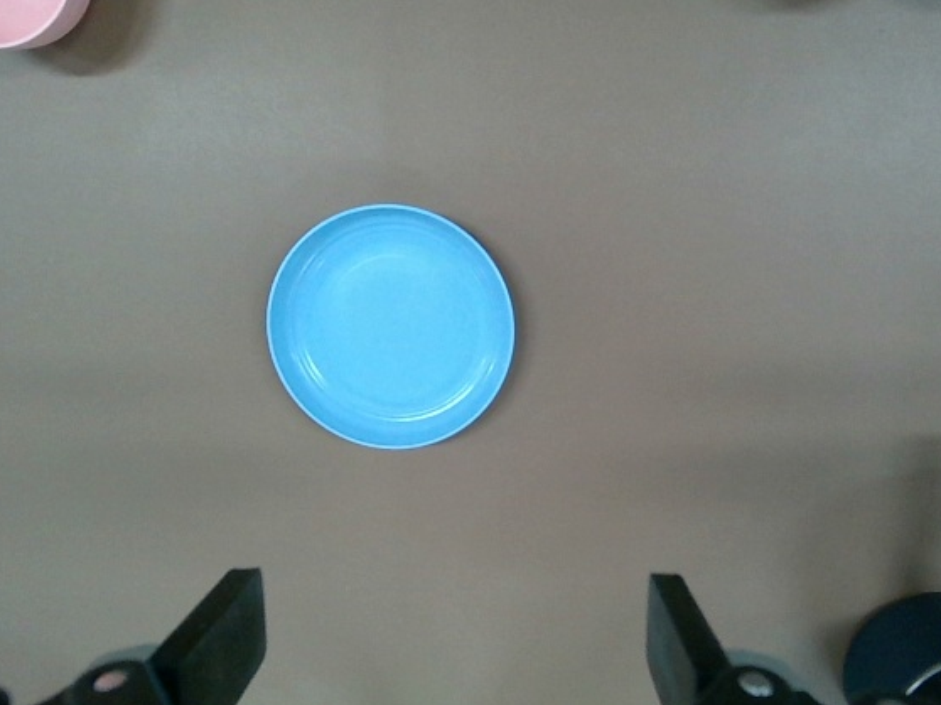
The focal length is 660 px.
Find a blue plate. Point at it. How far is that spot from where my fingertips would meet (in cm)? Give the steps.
Where the fingertips would meet: at (462, 589), depth ≈ 16.4 cm
Blue plate: at (390, 307), depth ≈ 54.2 cm
Forward = object depth - fingertip depth = 54.2 - 16.4 = 37.8 cm
Right of the fingertips ≈ -8.4 cm
Down from the fingertips ≈ -9.6 cm
Straight-line distance = √(forward² + right² + down²) = √(37.8² + (-8.4)² + (-9.6)²) = 39.9 cm
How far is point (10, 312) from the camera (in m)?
0.559
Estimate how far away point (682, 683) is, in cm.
11.8
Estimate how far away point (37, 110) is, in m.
0.524
